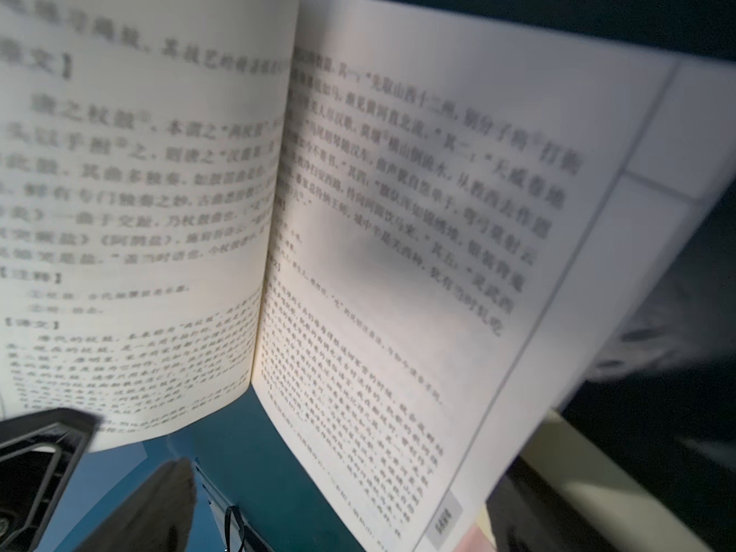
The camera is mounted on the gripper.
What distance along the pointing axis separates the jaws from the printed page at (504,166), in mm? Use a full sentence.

Along where the gripper points, the separation between its tips and the printed page at (504,166) is 18 millimeters.

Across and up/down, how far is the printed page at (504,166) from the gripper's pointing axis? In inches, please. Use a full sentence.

To line the gripper up with the printed page at (504,166) in its own frame, it should move 1.4 inches right and 2.9 inches up.

